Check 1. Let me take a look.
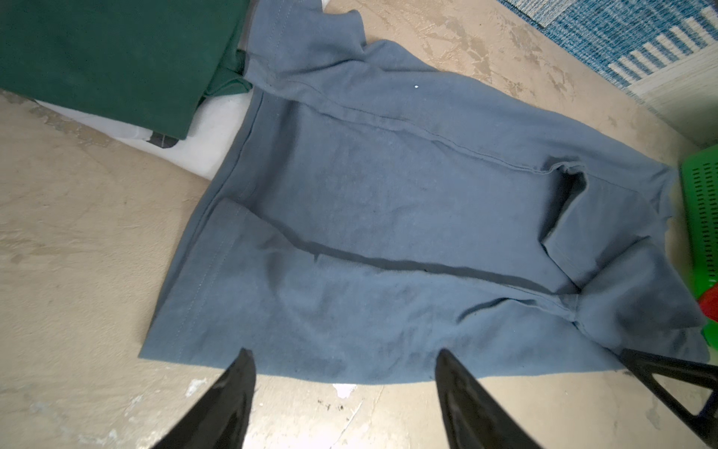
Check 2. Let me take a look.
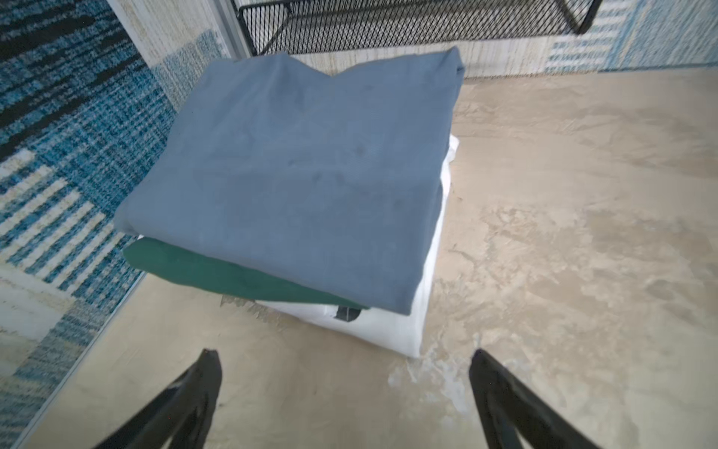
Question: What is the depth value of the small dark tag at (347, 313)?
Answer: ~15.5 centimeters

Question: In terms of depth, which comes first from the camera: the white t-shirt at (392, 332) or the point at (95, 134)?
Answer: the white t-shirt at (392, 332)

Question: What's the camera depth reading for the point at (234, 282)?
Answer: ~16.4 centimeters

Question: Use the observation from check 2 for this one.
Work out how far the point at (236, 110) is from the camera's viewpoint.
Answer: ~22.0 centimeters

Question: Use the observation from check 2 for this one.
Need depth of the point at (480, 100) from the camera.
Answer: ~32.0 centimeters

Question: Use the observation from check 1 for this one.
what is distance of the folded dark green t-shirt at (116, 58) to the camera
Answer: ~14.0 centimeters

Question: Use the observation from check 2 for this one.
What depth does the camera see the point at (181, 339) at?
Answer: ~18.7 centimeters

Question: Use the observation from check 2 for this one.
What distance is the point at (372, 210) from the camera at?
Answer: ~14.5 centimeters

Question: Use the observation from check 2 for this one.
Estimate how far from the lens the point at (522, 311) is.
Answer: ~16.2 centimeters

